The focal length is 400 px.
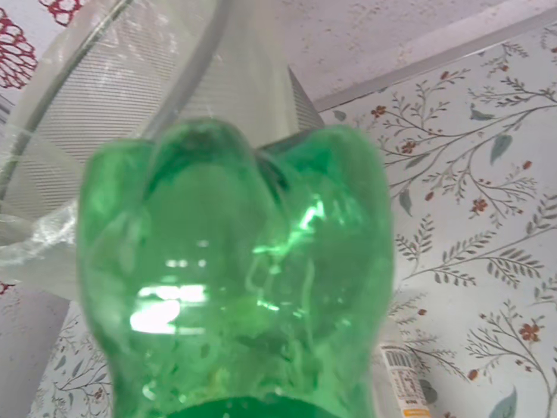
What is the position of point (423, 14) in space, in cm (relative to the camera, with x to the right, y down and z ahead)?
(17.2, -21.9, 50.3)

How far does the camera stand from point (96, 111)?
396 millimetres

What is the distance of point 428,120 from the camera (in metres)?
0.464

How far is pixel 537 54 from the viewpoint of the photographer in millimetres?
426

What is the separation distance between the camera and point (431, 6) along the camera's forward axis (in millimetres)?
497

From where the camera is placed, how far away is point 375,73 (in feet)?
1.832

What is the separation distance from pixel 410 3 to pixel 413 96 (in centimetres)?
10.4

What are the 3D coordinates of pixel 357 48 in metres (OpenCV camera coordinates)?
(0.104, -0.202, 0.554)

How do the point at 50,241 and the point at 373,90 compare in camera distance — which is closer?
the point at 50,241

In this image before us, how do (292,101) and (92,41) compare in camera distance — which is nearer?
(292,101)

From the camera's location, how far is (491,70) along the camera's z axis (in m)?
0.449

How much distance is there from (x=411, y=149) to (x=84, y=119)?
348mm

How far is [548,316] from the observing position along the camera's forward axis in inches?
12.26

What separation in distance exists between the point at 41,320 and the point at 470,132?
0.808 metres

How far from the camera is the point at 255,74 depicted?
0.226 m

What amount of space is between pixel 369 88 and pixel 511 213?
254 mm

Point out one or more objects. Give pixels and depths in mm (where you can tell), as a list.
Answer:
- green bottle (235, 296)
- bin (117, 93): 399 mm

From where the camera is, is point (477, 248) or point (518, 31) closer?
point (477, 248)
